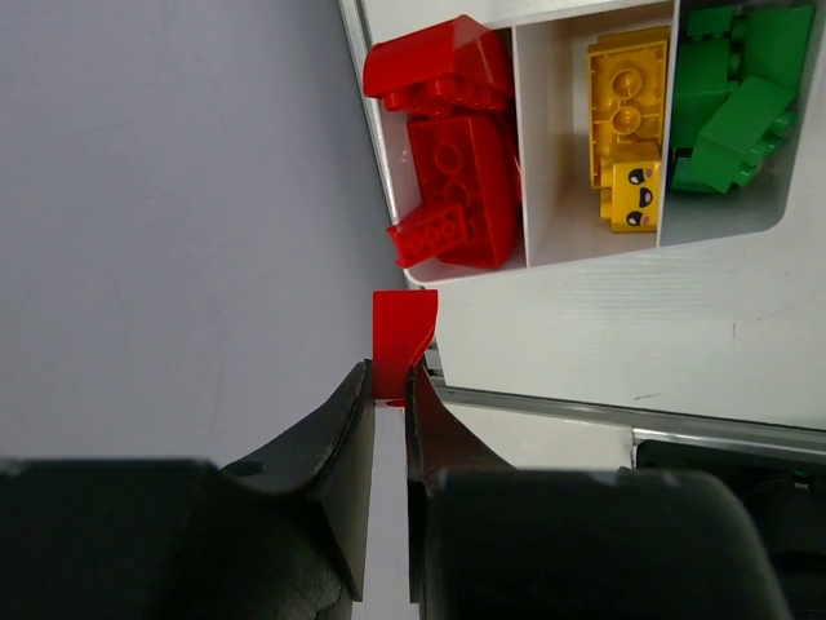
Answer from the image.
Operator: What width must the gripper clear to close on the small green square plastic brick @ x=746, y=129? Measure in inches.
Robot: ~1 inch
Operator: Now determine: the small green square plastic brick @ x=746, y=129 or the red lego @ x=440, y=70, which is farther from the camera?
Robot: The small green square plastic brick
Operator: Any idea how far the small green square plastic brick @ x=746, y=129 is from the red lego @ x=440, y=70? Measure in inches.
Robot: ~5 inches
